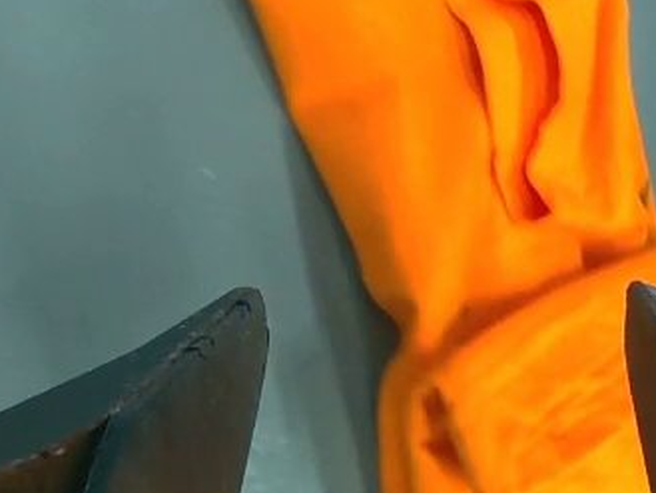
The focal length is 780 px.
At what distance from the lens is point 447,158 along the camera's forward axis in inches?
9.01

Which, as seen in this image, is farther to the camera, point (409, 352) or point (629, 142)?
point (629, 142)

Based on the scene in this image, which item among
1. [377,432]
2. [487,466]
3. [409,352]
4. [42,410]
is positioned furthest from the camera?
[377,432]

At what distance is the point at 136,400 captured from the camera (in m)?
0.097

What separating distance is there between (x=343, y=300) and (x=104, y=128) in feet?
0.269

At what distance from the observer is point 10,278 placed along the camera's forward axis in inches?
7.49

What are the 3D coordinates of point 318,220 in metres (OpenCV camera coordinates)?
(-0.002, -0.008, 0.233)

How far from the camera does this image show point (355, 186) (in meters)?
0.221

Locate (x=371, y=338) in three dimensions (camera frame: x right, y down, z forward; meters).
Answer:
(0.014, 0.028, 0.238)

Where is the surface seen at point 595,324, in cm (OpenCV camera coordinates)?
(8.5, 2.5, 24.1)

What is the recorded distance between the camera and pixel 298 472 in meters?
0.222

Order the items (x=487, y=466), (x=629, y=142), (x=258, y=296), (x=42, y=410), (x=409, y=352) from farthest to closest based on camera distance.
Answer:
1. (x=629, y=142)
2. (x=409, y=352)
3. (x=487, y=466)
4. (x=258, y=296)
5. (x=42, y=410)

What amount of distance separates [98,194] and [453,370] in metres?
0.100

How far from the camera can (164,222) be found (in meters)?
0.210

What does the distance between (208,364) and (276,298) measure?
0.103 metres

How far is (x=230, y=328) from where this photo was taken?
131 mm

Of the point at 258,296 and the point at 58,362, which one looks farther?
the point at 58,362

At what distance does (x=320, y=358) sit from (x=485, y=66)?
0.338 feet

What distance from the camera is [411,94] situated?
0.223m

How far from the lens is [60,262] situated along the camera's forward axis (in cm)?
19.6

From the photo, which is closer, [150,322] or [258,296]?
[258,296]

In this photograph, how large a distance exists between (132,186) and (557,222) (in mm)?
132

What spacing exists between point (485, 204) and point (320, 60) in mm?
67
